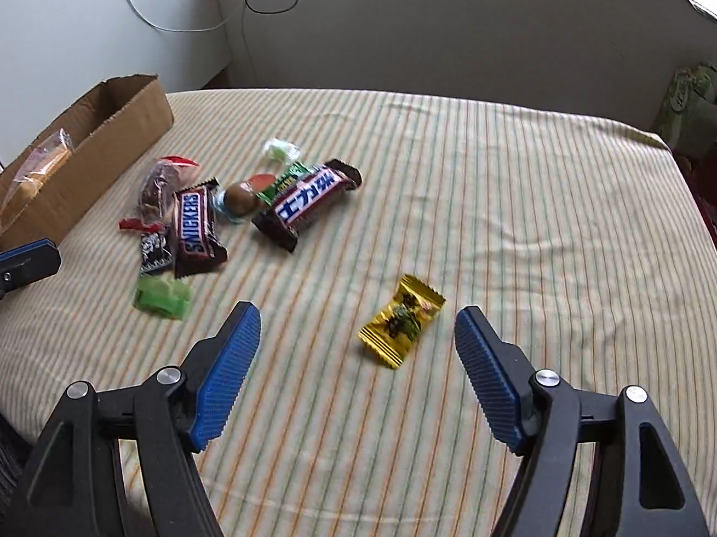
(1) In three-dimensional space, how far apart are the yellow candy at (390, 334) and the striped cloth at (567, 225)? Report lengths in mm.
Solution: 155 mm
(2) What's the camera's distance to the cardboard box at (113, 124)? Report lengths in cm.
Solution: 25.9 cm
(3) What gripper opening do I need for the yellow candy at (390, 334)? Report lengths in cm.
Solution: 2.4 cm
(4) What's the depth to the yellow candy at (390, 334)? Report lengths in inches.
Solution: 6.7 in
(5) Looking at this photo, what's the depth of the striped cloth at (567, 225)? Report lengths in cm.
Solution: 21.3 cm
